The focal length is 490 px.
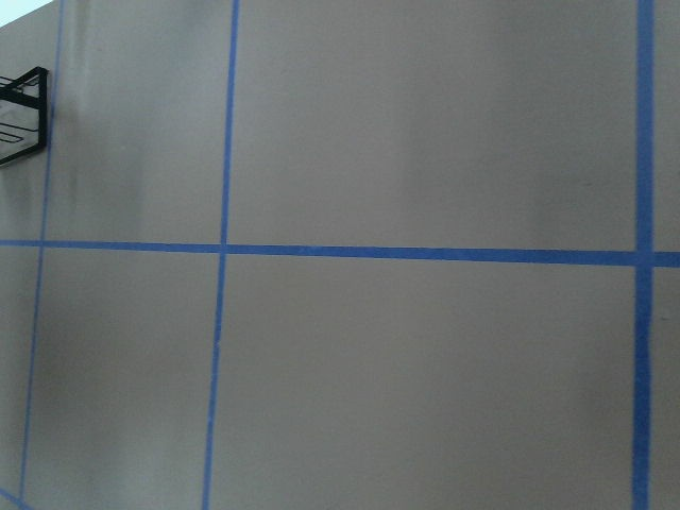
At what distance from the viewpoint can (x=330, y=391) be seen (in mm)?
448

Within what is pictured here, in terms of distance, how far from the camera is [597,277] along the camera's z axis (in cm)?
33.7

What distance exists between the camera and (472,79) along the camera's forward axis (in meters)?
0.40

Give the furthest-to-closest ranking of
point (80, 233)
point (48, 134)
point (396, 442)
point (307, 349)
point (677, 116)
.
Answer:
point (48, 134), point (80, 233), point (307, 349), point (396, 442), point (677, 116)

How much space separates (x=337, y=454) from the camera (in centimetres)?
43.9

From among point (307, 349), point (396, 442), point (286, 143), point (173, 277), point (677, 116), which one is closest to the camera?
point (677, 116)

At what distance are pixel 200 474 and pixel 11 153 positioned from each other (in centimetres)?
65.4

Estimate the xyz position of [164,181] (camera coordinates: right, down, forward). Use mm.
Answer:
(-217, -89, 605)

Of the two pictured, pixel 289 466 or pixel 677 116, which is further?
pixel 289 466

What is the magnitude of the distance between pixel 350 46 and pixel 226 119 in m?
0.17

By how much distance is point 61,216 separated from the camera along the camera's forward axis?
2.406ft

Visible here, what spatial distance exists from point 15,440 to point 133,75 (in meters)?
0.59

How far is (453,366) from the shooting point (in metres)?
0.39

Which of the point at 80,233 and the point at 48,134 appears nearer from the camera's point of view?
the point at 80,233

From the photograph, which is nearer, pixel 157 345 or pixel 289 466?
pixel 289 466

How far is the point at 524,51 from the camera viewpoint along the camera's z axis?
14.77 inches

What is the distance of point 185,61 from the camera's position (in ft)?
1.97

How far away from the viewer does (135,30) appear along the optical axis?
0.66m

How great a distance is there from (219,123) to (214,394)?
30.2cm

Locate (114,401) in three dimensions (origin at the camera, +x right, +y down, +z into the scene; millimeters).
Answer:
(-289, 189, 627)

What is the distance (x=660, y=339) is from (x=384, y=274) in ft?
0.68

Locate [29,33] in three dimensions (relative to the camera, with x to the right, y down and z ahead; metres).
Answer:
(-0.533, -0.377, 0.835)

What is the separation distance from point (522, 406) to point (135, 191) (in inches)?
20.59
